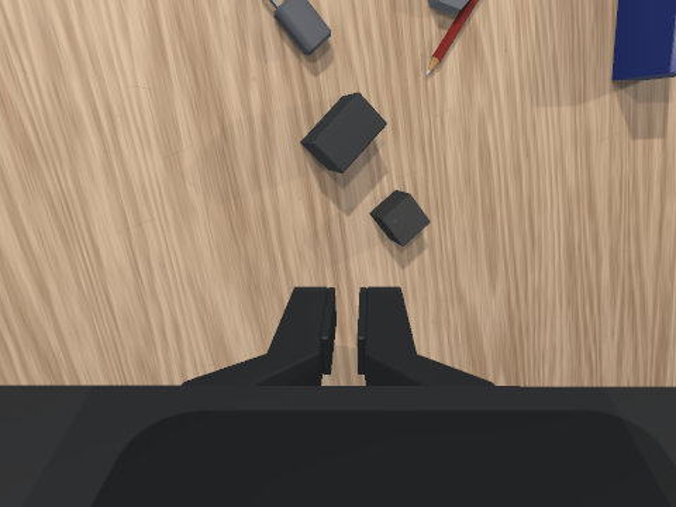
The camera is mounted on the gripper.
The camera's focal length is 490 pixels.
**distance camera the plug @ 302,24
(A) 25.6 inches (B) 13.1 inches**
(B)

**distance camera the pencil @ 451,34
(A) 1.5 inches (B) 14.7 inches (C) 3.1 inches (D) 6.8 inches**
(B)

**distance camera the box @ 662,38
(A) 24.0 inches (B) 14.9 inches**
(B)

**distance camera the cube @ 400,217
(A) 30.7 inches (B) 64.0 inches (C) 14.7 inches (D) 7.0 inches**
(C)

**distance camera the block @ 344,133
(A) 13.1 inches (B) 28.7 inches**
(A)

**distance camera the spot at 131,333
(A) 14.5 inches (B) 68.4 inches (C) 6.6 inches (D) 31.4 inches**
(A)

